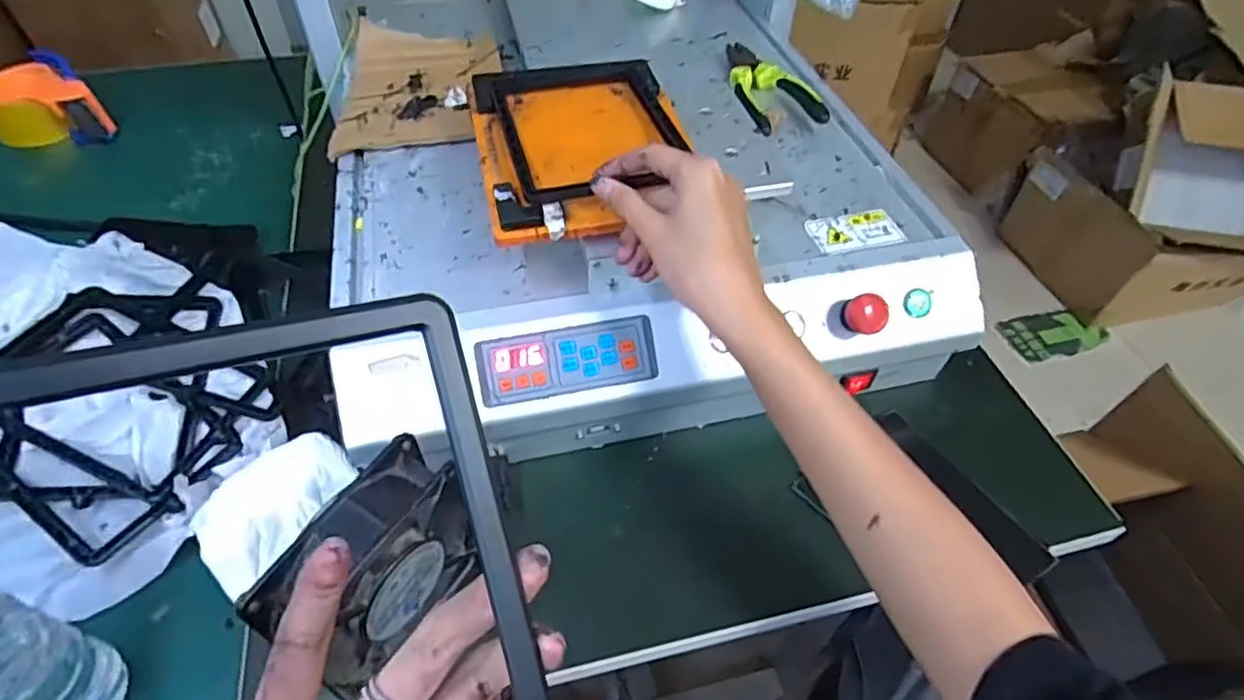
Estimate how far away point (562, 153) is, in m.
0.467
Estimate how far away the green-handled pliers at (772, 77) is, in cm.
61.9
